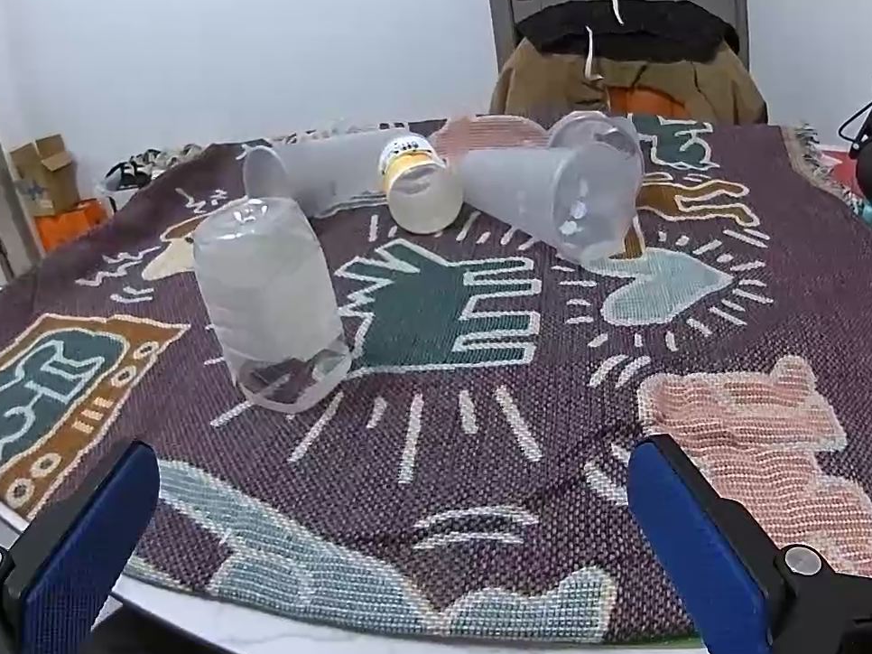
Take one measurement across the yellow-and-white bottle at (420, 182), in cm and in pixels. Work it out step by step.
Real span ≈ 6.1 cm
Endpoints: (387, 203), (448, 165)
Apparent span = √((448 − 387)² + (203 − 165)²) = 72 px
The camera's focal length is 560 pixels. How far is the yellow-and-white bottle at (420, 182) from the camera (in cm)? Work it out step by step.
Depth = focal length × real span ÷ apparent span = 560 × 6.1 ÷ 72 = 47.4 cm
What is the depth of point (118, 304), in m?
0.455
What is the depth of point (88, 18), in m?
2.035
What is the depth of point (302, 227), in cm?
29.4
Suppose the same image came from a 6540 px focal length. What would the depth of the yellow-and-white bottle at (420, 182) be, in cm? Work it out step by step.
Depth = focal length × real span ÷ apparent span = 6540 × 6.1 ÷ 72 = 554.1 cm
